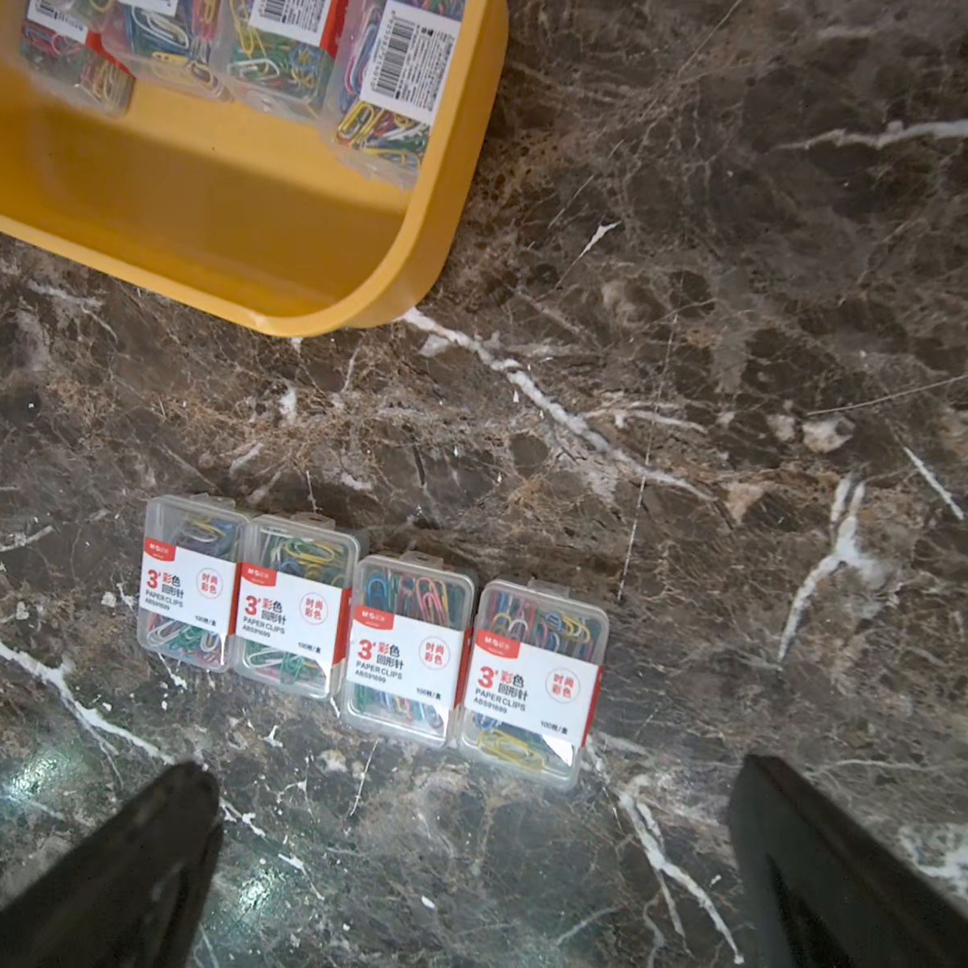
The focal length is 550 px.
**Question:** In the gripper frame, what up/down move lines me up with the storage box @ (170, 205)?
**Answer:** Up by 8.0 cm.

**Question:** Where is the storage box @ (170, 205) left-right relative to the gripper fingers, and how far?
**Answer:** Left by 14.4 cm.

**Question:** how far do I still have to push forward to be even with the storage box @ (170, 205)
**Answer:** 21.5 cm.

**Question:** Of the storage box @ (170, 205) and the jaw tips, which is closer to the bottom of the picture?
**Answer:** The jaw tips.

